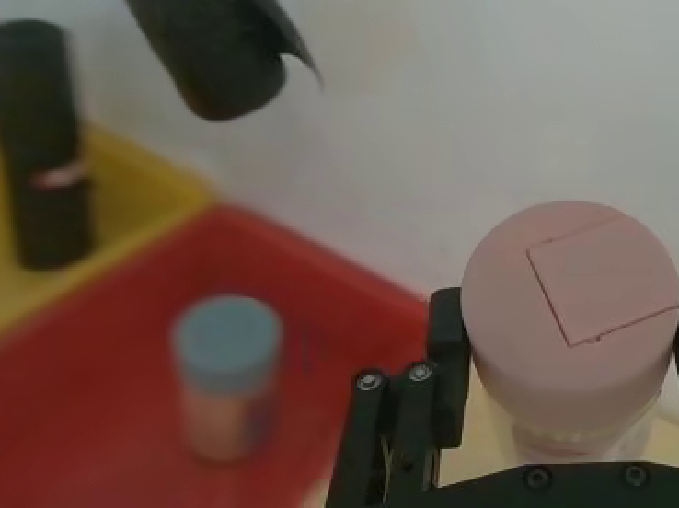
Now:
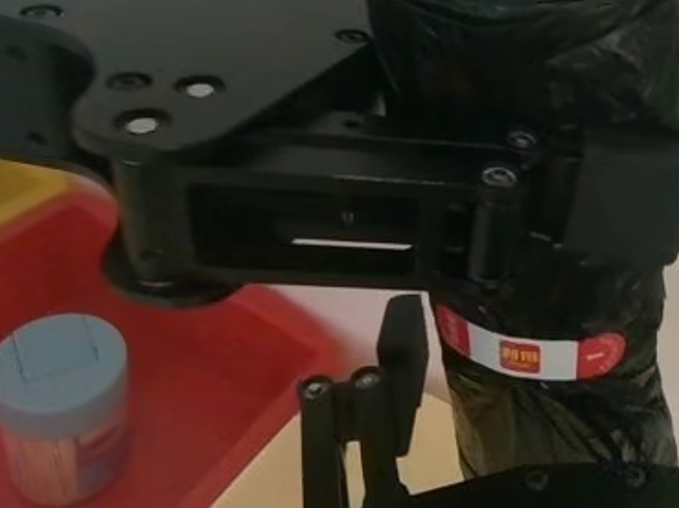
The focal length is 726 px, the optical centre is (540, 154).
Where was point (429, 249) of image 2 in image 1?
moved
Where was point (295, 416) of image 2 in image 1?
hidden
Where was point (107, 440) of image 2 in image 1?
[265, 402]
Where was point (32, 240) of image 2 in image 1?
[187, 246]
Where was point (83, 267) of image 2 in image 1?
[223, 273]
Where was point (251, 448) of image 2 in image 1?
hidden
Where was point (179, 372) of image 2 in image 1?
[309, 358]
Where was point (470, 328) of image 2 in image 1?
moved
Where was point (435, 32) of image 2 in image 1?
moved
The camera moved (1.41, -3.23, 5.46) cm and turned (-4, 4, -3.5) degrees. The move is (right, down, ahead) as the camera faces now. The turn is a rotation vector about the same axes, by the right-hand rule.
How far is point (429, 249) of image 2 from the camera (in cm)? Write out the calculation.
Match in image 1: it moved, so can't triangulate
Estimated depth ~ 9.5 cm
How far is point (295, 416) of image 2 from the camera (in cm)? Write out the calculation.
Match in image 1: hidden, so can't triangulate
Estimated depth ~ 32.7 cm
